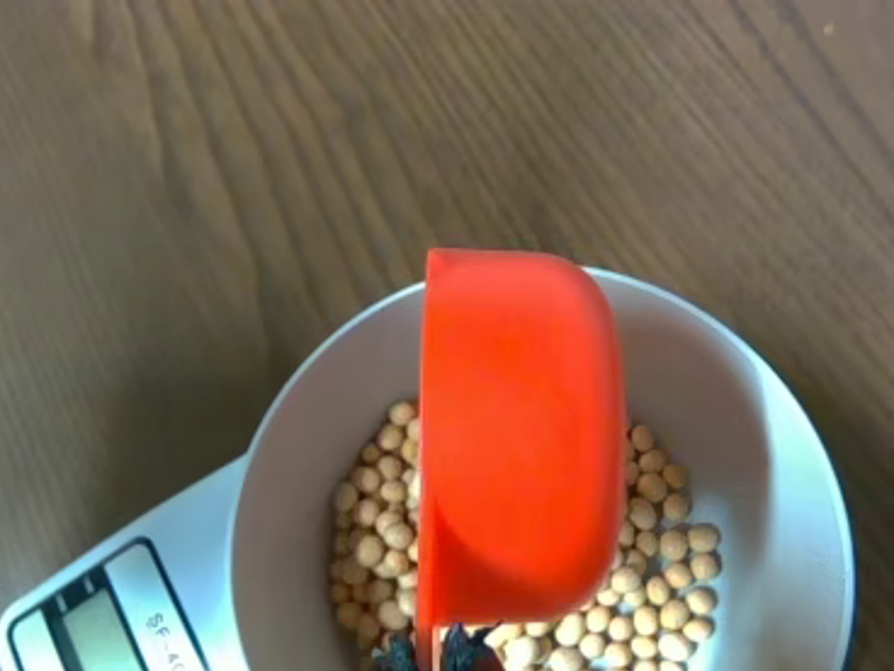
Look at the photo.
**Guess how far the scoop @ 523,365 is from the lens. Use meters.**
Its depth is about 0.098 meters.

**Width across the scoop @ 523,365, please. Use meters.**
0.025 meters wide.

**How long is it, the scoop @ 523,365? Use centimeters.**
Somewhere around 4.9 centimeters.

